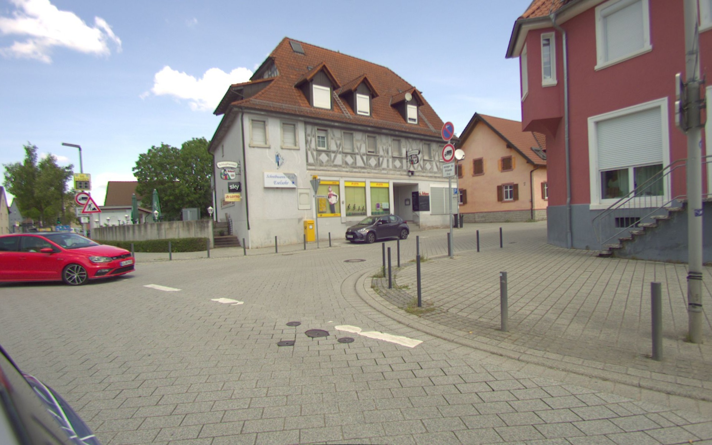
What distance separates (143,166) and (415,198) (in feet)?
158

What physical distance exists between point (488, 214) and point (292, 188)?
2233 cm

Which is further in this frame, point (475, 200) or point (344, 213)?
point (475, 200)

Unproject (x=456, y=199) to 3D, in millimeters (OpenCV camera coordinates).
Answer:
(8127, -1645, 28334)

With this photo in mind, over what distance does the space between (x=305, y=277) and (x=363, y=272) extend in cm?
167

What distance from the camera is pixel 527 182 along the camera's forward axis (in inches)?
1301

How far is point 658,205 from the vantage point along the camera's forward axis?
32.6 ft

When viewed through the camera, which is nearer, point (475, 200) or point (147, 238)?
point (147, 238)

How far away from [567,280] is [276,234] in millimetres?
15872

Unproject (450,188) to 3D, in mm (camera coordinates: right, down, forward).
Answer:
(8046, -2536, 29787)

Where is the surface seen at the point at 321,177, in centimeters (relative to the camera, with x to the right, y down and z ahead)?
(-176, -261, 2266)

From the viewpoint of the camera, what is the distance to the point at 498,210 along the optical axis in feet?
116

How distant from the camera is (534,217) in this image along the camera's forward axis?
3271 centimetres

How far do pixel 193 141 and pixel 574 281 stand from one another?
6806cm

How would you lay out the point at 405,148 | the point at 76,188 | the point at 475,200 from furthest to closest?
the point at 475,200
the point at 405,148
the point at 76,188

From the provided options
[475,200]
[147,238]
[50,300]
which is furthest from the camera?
[475,200]

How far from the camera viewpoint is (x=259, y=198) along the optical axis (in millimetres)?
20255

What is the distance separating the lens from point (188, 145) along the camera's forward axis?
62.3m

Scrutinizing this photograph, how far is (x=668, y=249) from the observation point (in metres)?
8.95

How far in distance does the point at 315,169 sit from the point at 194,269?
465 inches

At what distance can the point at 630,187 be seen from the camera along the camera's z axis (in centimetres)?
1076

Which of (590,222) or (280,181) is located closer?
(590,222)

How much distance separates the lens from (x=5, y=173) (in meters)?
22.5
